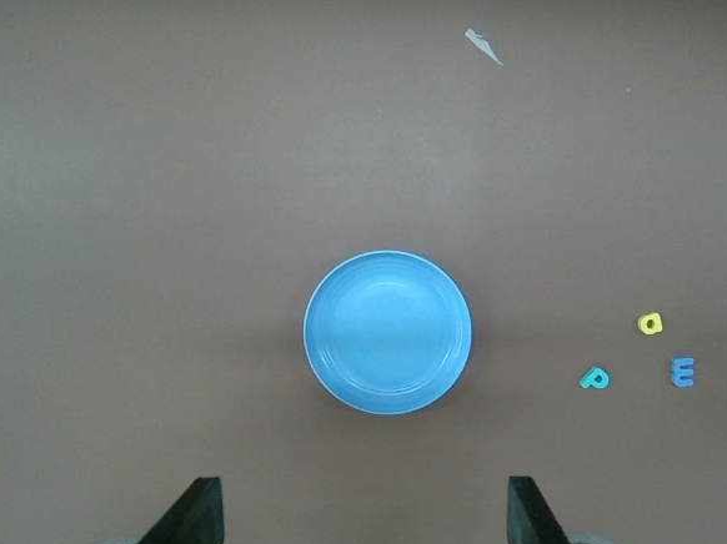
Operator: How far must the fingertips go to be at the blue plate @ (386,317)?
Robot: approx. 0.425 m
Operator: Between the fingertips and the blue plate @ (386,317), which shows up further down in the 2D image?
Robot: the fingertips
